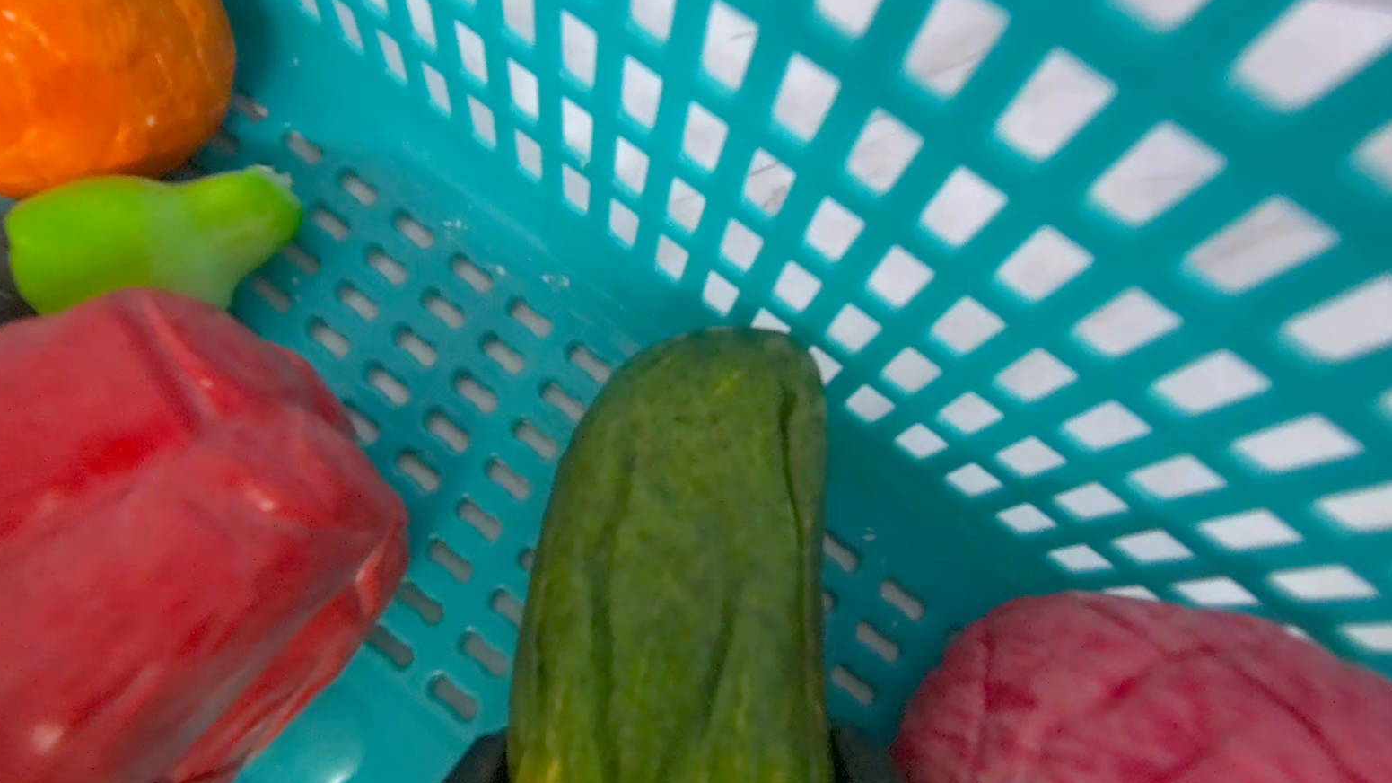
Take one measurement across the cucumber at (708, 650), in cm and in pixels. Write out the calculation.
True size ~ 4.0 cm
Edges: (518, 650), (822, 650)
Size in the image = 822 - 518 = 304 px
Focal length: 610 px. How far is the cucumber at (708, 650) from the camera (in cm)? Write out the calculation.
Depth = focal length * true size / size in the image = 610 * 4.0 / 304 = 8.0 cm
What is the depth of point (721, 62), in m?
0.073
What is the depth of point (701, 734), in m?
0.072
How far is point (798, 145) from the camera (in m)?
0.075
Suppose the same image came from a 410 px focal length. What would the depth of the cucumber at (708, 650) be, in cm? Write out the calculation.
Depth = focal length * true size / size in the image = 410 * 4.0 / 304 = 5.4 cm
